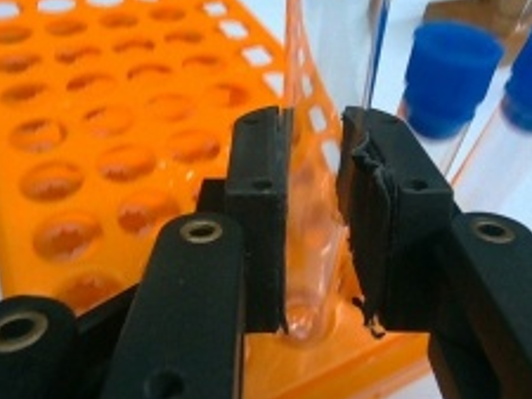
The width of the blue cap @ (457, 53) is 1.4 cm.
